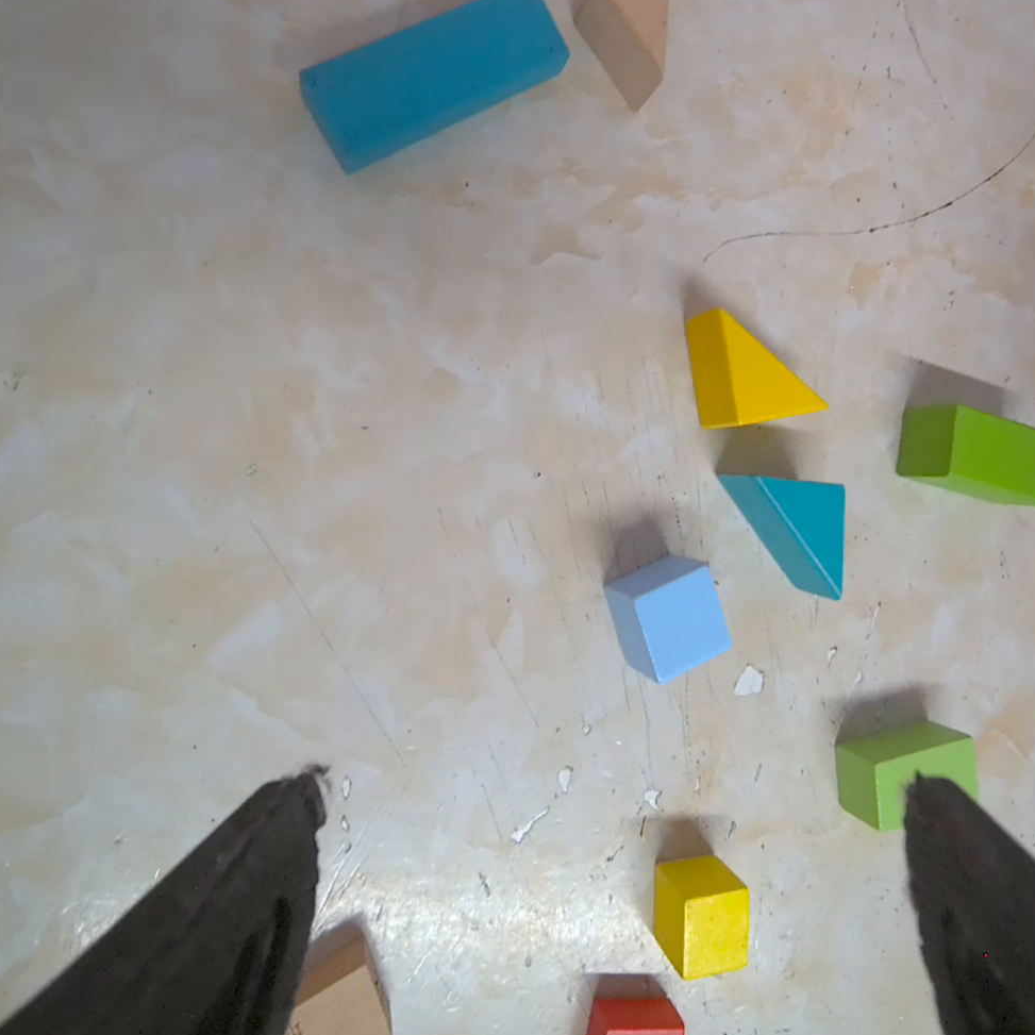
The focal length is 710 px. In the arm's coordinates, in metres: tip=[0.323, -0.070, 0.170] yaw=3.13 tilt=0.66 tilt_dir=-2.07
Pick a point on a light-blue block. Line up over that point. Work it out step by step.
Light-blue block: pixel (437, 71)
Going straight down, the gripper lands at: (438, 629)
Offset right in the image ≈ -0.006 m
Offset up in the image ≈ 0.177 m
Image right, in the arm's axes = (cos(yaw), sin(yaw)) = (cos(3.13), sin(3.13)) = (-1.000, 0.012)
Image up, in the arm's axes = (-sin(yaw), cos(yaw)) = (-0.012, -1.000)
Move = offset right · image right + offset up · image up = -0.006 · (-1.000, 0.012) + 0.177 · (-0.012, -1.000) = (0.004, -0.177) m
Target = tip + move = (0.323, -0.070) + (0.004, -0.177) = (0.327, -0.247) m
Distance to move = √(0.004² + (-0.177)²) = 0.177 m
Lined up to begin with (within 0.02 m)? 0.177 ≥ 0.02, so no
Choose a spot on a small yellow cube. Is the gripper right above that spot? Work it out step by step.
Small yellow cube: pixel (700, 896)
Going straight down, the gripper lands at: (438, 629)
Offset right in the image ≈ 0.088 m
Offset up in the image ≈ -0.086 m
Image right, in the arm's axes = (cos(yaw), sin(yaw)) = (cos(3.13), sin(3.13)) = (-1.000, 0.012)
Image up, in the arm's axes = (-sin(yaw), cos(yaw)) = (-0.012, -1.000)
Move = offset right · image right + offset up · image up = 0.088 · (-1.000, 0.012) + (-0.086) · (-0.012, -1.000) = (-0.087, 0.087) m
Target = tip + move = (0.323, -0.070) + (-0.087, 0.087) = (0.236, 0.017) m
Distance to move = √((-0.087)² + 0.087²) = 0.123 m
Lined up (within 0.02 m)? 0.123 ≥ 0.02, so no
